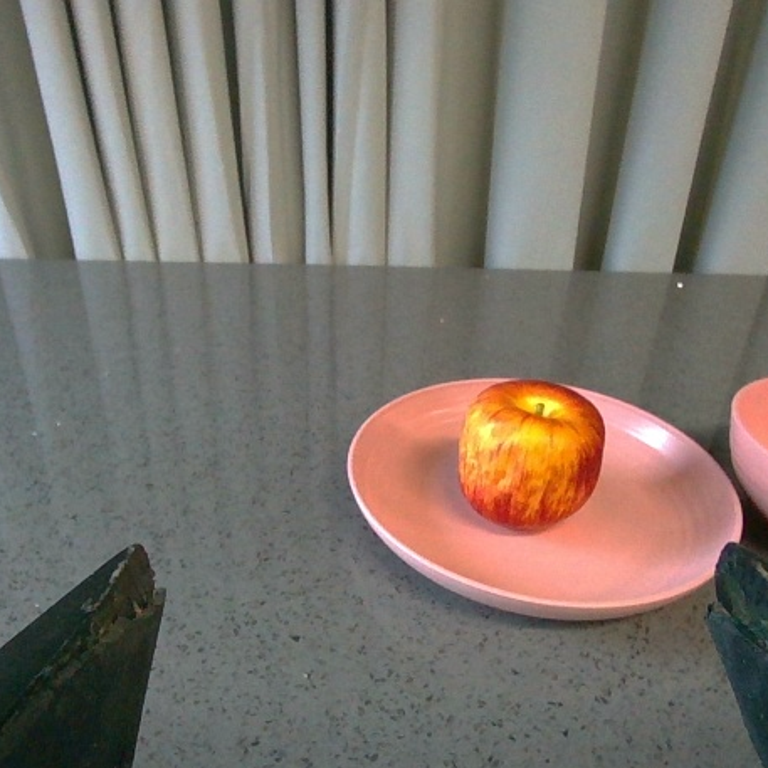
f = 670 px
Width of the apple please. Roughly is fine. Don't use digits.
Seven centimetres
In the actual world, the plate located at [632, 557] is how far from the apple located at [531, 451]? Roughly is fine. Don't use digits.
Eight centimetres
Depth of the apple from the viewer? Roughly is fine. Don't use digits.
Thirty centimetres
